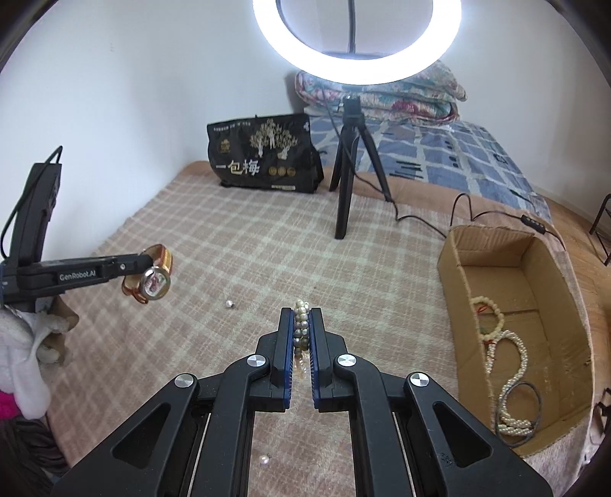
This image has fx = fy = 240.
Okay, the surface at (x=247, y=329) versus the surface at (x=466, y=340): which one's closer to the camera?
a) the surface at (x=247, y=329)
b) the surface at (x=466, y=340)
b)
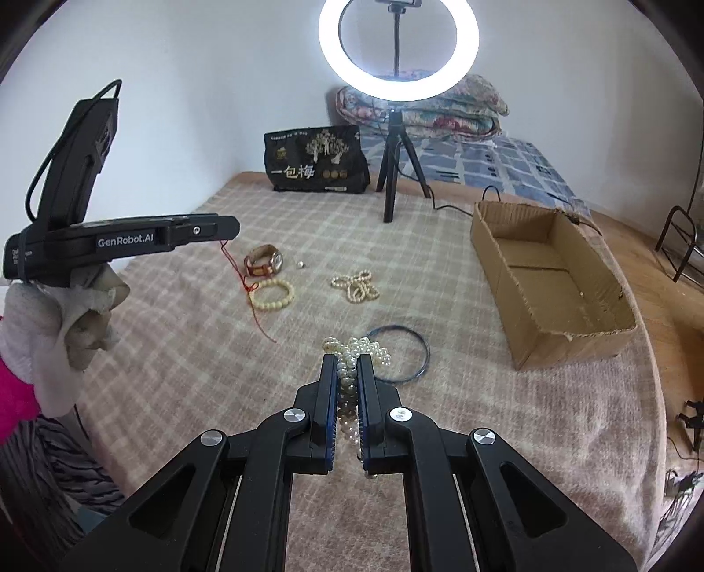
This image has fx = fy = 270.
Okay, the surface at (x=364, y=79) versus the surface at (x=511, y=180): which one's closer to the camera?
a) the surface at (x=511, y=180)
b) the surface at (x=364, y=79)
b)
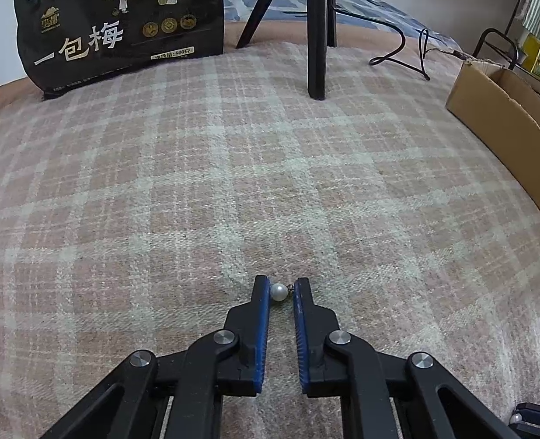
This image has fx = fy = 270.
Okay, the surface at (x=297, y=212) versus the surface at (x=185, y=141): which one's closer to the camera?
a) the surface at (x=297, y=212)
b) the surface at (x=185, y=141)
a)
